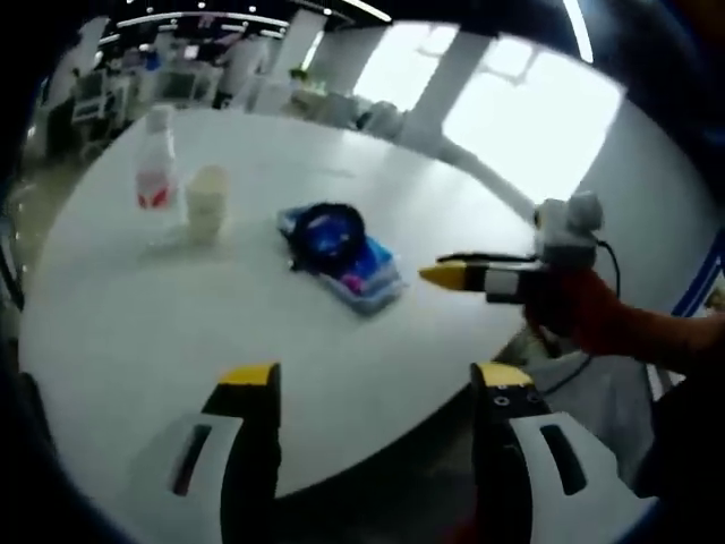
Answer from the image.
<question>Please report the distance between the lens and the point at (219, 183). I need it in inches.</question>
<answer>9.6 in</answer>
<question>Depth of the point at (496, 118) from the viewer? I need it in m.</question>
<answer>1.987 m</answer>
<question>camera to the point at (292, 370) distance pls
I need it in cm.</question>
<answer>20.8 cm</answer>
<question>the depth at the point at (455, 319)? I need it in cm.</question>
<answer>36.7 cm</answer>
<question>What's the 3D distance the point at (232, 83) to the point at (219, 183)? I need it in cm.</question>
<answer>214.3 cm</answer>
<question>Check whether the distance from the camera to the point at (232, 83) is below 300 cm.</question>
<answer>yes</answer>
